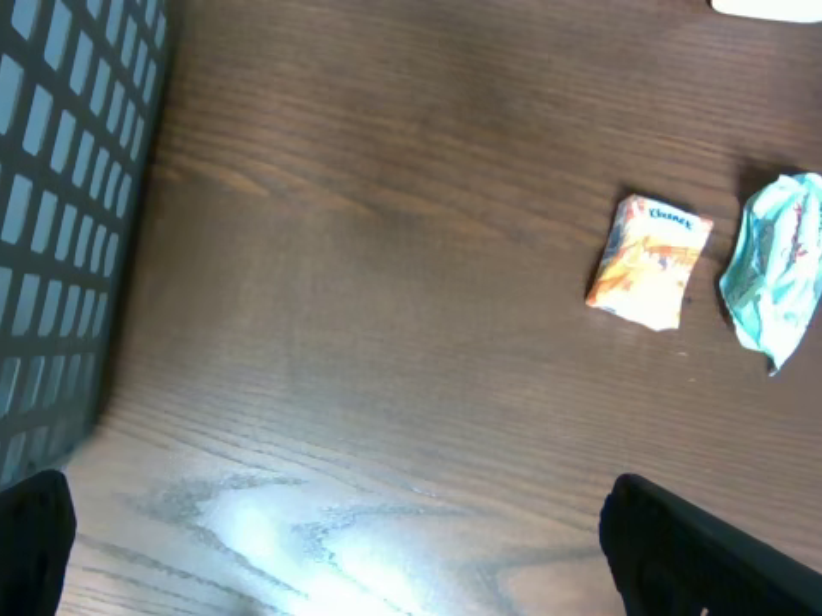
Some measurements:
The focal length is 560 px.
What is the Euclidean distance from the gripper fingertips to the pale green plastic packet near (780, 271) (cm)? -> 36.1 cm in a straight line.
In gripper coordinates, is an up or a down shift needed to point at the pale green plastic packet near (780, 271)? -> The gripper should go down.
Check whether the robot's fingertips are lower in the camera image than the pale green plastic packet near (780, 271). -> Yes.
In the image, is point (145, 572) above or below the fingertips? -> In the image, point (145, 572) is below the fingertips.
